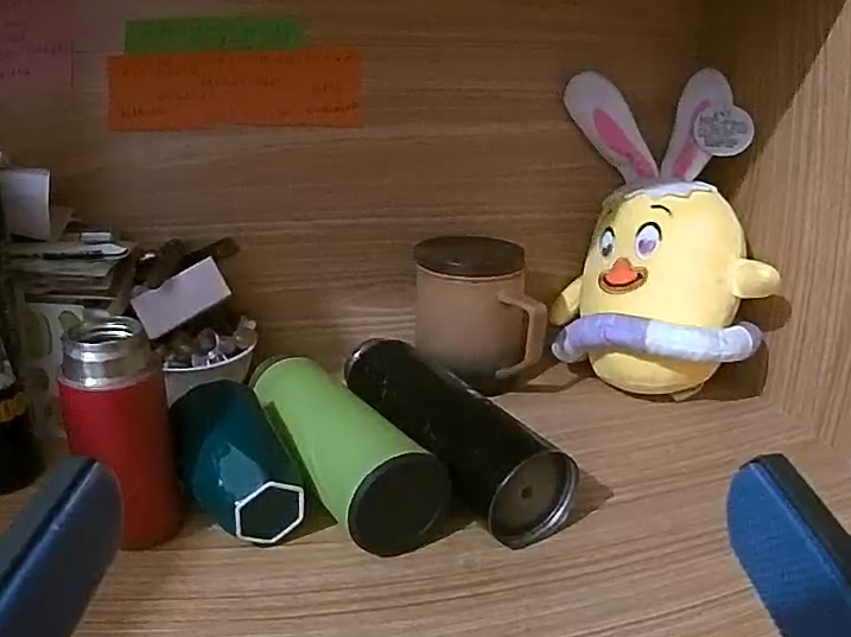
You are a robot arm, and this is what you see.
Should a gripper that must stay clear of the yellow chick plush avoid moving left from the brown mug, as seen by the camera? no
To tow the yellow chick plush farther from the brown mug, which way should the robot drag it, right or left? right
